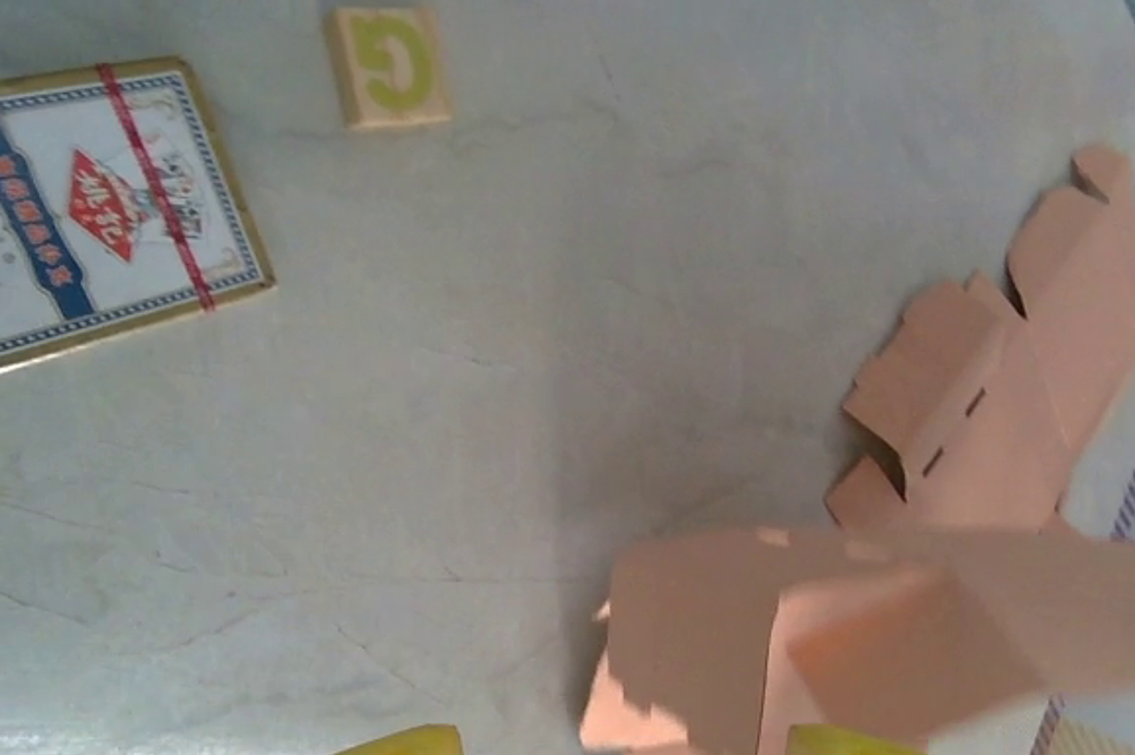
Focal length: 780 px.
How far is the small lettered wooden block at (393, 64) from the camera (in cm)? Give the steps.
True size ≈ 3.0 cm
Edge pixels: (339, 73), (440, 58)
Size in the image = √((440 - 339)² + (73 - 58)²) = 102 px
Distance = focal length × true size / size in the image = 780 × 3.0 / 102 = 22.9 cm
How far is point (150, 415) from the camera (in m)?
0.216
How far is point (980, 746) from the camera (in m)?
0.581
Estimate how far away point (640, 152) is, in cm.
29.3
